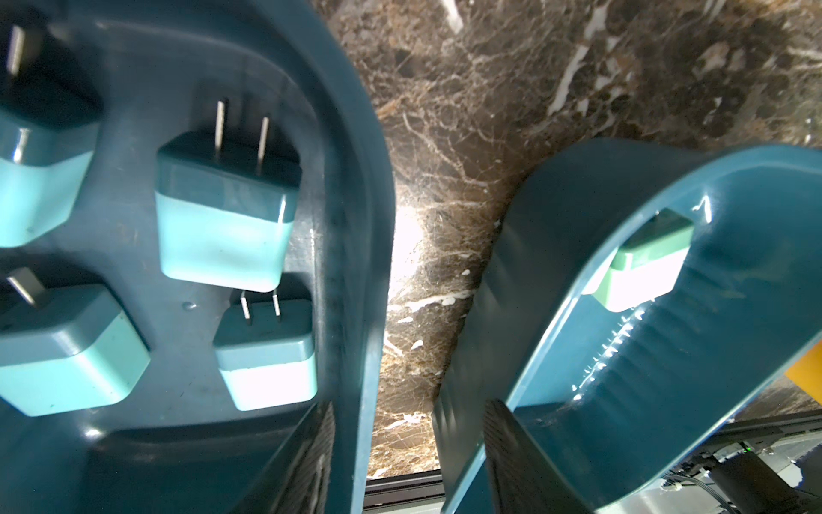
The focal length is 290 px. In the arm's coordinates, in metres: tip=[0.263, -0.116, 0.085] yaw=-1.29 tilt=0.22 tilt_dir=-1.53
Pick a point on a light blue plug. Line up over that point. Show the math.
Light blue plug: pixel (72, 348)
Going straight down, the gripper lands at: (377, 283)
Offset right in the image ~ -0.118 m
Offset up in the image ~ 0.008 m, after correcting for the viewing angle (in raw pixels, the point is below the landing spot)
Image right, in the arm's axes = (cos(yaw), sin(yaw)) = (cos(-1.29), sin(-1.29)) = (0.277, -0.961)
Image up, in the arm's axes = (-sin(yaw), cos(yaw)) = (0.961, 0.277)
Move = offset right * image right + offset up * image up = -0.118 * (0.277, -0.961) + 0.008 * (0.961, 0.277) = (-0.025, 0.116) m
Goal = tip + move = (0.263, -0.116) + (-0.025, 0.116) = (0.238, 0.000) m
Length of the move = sqrt((-0.025)**2 + 0.116**2) = 0.119 m
Lined up before moving (within 0.02 m)? 0.119 >= 0.02, so no
